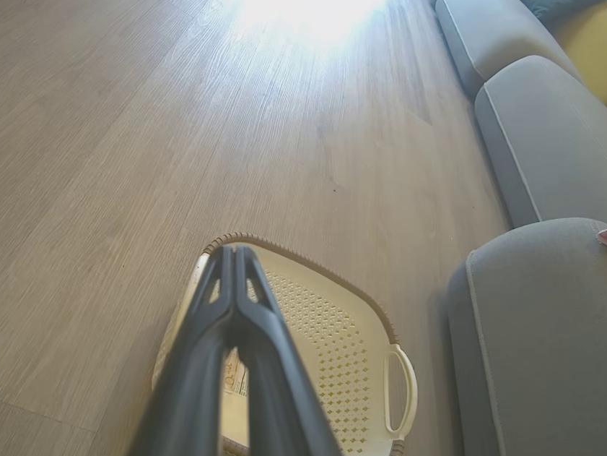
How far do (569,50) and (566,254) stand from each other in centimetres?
204.5

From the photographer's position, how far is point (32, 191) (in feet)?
1.48

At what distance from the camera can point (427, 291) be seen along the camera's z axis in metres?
0.87

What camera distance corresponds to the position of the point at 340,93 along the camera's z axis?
1124 mm

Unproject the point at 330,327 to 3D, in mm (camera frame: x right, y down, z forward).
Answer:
(38, 151, 559)

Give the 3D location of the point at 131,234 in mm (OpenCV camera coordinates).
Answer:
(-264, 11, 510)

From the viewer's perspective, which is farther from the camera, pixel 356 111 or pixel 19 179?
pixel 356 111

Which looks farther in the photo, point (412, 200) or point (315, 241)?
point (412, 200)

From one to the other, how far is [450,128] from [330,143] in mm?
758

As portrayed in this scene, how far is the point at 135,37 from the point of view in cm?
72.1

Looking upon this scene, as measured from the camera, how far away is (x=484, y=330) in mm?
687

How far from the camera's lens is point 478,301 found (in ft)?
2.37

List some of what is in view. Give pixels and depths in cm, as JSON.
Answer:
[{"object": "basket", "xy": [333, 324], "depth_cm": 55.5}, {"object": "seat", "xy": [548, 347], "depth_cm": 59.4}]

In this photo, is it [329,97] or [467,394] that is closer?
[467,394]

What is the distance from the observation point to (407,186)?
106.5 cm

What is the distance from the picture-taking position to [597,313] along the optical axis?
56.9cm

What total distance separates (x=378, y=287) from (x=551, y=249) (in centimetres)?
30.0

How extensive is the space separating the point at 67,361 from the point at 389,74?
1.44 m
